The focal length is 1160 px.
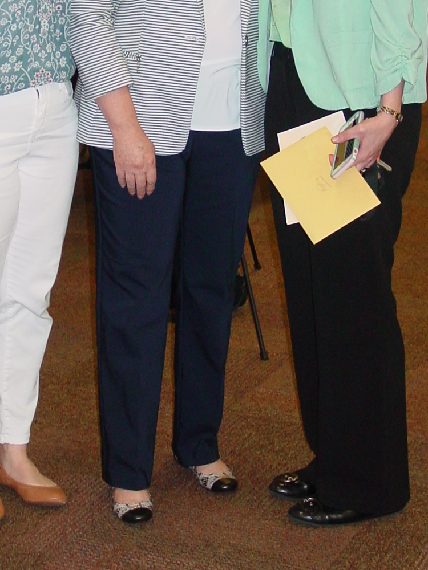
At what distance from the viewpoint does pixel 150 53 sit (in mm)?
2143

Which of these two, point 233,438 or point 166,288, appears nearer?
point 166,288

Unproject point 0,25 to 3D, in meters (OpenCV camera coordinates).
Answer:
(-0.39, -0.48, 2.08)

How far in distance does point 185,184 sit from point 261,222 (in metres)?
2.34

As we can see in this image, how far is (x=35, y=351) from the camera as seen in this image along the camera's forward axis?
244 centimetres

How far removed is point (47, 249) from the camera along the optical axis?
2350 millimetres

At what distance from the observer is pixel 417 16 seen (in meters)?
2.12

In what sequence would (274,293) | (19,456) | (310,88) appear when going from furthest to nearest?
1. (274,293)
2. (19,456)
3. (310,88)

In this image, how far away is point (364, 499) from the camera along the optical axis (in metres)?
2.45

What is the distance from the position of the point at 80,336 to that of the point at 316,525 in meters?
1.25

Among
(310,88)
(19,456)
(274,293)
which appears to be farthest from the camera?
(274,293)

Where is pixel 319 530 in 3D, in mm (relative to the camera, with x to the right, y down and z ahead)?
(214, 501, 2445)

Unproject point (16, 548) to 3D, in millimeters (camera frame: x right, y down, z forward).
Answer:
(-394, 522, 2348)

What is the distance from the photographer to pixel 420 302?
379 cm

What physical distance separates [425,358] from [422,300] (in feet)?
1.66

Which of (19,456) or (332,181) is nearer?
(332,181)

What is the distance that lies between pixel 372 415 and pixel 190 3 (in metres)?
0.89

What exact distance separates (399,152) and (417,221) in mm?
2533

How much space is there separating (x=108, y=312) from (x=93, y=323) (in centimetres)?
130

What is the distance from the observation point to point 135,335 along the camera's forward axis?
2.36 metres

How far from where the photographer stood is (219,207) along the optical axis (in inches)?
92.4

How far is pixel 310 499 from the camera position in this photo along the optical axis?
2.50 meters

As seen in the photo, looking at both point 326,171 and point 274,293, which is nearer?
point 326,171
